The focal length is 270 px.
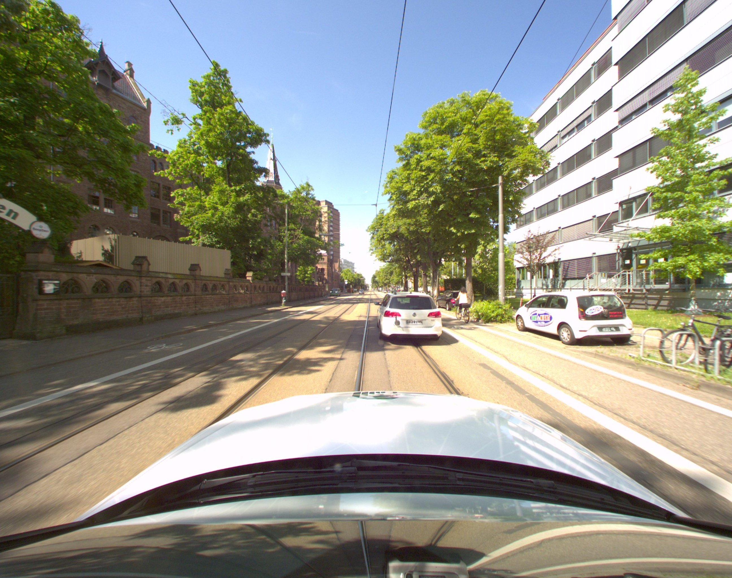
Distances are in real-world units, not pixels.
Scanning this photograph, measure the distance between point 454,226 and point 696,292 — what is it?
1247 centimetres

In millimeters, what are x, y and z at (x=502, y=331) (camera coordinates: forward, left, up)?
(10017, -4805, -1591)

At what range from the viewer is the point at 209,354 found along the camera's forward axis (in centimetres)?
658

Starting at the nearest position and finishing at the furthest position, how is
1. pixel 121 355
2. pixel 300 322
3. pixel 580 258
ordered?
pixel 121 355 < pixel 300 322 < pixel 580 258

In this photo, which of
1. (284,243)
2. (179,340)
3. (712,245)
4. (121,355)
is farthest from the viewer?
(284,243)

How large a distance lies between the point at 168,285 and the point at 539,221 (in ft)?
109

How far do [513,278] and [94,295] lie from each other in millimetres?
42983

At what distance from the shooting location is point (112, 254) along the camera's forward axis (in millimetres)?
15348

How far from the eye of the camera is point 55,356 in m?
6.50

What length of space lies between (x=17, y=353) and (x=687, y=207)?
2286 centimetres

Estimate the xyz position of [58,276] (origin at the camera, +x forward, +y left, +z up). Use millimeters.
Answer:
(8586, 9789, 347)

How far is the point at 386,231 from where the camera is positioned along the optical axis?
31264 millimetres

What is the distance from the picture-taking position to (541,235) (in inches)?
1036

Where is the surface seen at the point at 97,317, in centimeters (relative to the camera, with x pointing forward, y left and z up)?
(981, 980, -108)

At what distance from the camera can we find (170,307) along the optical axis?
13399mm

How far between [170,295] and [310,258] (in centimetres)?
2561

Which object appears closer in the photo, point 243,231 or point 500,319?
point 500,319

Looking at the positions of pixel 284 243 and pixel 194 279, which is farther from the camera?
pixel 284 243

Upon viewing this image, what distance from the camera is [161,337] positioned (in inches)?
366

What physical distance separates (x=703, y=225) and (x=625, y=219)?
9.69ft

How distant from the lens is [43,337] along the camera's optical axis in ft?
26.5

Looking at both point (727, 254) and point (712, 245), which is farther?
point (712, 245)

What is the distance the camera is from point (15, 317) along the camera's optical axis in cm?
803
